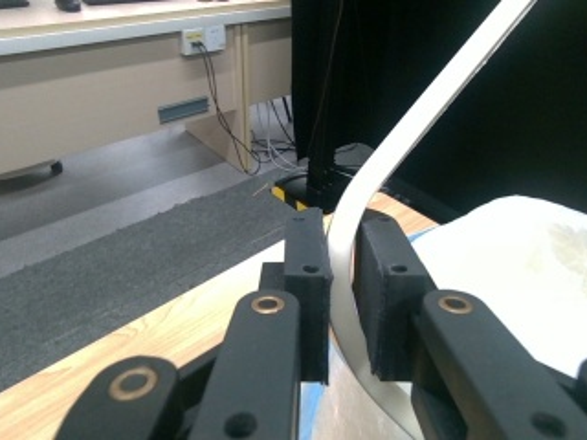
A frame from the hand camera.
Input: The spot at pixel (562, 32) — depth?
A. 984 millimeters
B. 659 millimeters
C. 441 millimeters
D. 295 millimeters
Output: A.
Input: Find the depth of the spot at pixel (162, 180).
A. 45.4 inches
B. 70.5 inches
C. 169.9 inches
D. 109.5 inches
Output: B.
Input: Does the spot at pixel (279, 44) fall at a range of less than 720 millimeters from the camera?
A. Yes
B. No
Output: B.
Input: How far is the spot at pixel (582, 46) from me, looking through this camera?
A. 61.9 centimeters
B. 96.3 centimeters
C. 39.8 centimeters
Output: B.
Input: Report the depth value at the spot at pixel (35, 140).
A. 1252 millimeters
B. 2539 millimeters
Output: A.
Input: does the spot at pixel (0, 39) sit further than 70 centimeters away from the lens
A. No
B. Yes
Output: B.
